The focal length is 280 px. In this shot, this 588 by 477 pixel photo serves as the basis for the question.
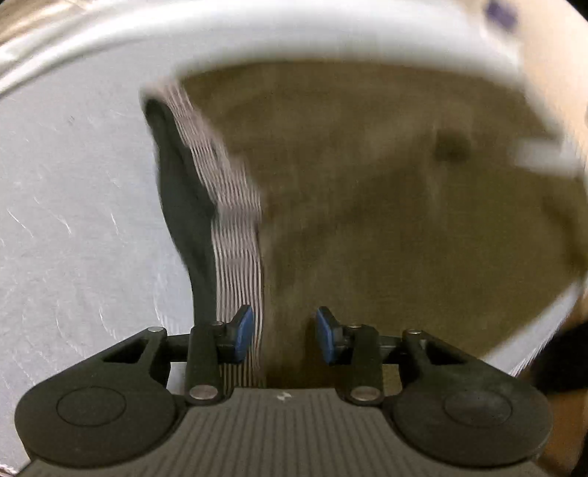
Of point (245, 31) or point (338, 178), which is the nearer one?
point (338, 178)

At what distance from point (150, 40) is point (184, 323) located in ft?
1.54

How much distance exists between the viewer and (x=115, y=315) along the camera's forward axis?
0.20m

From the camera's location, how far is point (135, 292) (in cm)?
20.8

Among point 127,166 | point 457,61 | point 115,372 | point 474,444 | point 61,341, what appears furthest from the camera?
point 457,61

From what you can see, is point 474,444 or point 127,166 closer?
point 474,444

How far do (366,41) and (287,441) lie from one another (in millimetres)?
581

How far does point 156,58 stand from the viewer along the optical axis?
1.058 feet

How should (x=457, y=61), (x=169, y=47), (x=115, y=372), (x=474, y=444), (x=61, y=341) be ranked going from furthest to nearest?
(x=457, y=61), (x=169, y=47), (x=61, y=341), (x=115, y=372), (x=474, y=444)

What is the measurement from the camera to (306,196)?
0.732ft

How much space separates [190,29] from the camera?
1.189 feet

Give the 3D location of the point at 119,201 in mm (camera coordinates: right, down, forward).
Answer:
(-175, -39, 236)

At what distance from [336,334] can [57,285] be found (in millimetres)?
264

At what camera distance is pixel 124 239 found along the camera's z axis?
0.22m

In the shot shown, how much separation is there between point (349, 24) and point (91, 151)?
0.53m

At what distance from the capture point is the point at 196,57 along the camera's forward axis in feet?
1.09

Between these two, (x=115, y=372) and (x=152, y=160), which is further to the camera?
(x=152, y=160)

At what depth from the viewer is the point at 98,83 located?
29.2 cm

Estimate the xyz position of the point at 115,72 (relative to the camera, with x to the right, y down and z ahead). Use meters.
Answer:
(-0.278, -0.264, 0.303)

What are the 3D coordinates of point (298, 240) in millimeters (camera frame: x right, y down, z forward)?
(3, 2, 208)

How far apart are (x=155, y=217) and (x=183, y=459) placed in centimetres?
23.7

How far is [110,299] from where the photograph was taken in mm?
201
